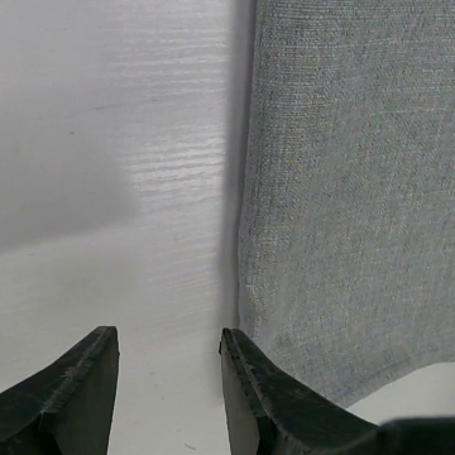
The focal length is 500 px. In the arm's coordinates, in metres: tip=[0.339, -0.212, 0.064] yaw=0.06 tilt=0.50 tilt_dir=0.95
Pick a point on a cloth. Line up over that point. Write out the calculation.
Cloth: pixel (412, 162)
Spot straight below the gripper: (128, 262)
Offset right in the picture ≈ 0.122 m
Offset up in the picture ≈ 0.030 m
Picture right, in the arm's axes = (cos(yaw), sin(yaw)) = (cos(0.06), sin(0.06)) = (0.998, 0.060)
Picture up, in the arm's axes = (-sin(yaw), cos(yaw)) = (-0.060, 0.998)
Move = offset right × picture right + offset up × picture up = 0.122 × (0.998, 0.060) + 0.030 × (-0.060, 0.998) = (0.120, 0.037) m
Goal = tip + move = (0.339, -0.212) + (0.120, 0.037) = (0.459, -0.175) m
Length of the move = √(0.120² + 0.037²) = 0.126 m
Already lined up (within 0.02 m)? 0.126 ≥ 0.02, so no
